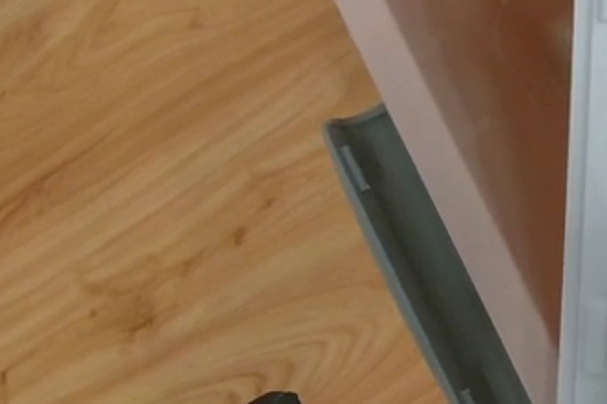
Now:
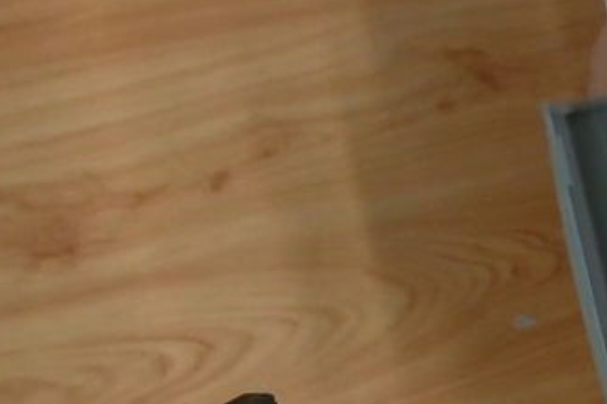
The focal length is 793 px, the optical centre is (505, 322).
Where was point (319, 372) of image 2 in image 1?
[351, 383]
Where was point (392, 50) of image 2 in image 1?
[345, 81]
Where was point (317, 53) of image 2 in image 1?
[287, 105]
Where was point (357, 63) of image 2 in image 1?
[320, 102]
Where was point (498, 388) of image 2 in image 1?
hidden
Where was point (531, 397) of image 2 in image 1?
hidden
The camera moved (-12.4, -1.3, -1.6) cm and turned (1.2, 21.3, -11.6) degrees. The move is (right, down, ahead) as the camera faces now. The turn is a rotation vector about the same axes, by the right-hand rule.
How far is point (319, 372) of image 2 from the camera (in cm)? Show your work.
In image 1: (351, 383)
Lens distortion: small
Corrected for the turn = (351, 383) rotated by (-1.2, -21.3, 11.6) degrees = (-8, 340)
Disparity in x = -8 - 319 = -327 px
Pixels from centre = -8 - 505 = -513 px
Depth = (focal length · move right - pixels from centre · move ahead) / disparity = (793 · (-12.4) - (-513) · (-1.6)) / (-327) = (-9833.2 - 820.8) / (-327) = -10654 / (-327) = 32.6 cm
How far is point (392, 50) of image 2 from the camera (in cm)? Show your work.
In image 1: (345, 81)
Lens distortion: small
Corrected for the turn = (345, 81) rotated by (-1.2, -21.3, 11.6) degrees = (63, 1)
Disparity in x = 63 - 392 = -329 px
Pixels from centre = 63 - 505 = -442 px
Depth = (focal length · move right - pixels from centre · move ahead) / disparity = (793 · (-12.4) - (-442) · (-1.6)) / (-329) = (-9833.2 - 707.2) / (-329) = -10540.4 / (-329) = 32.0 cm
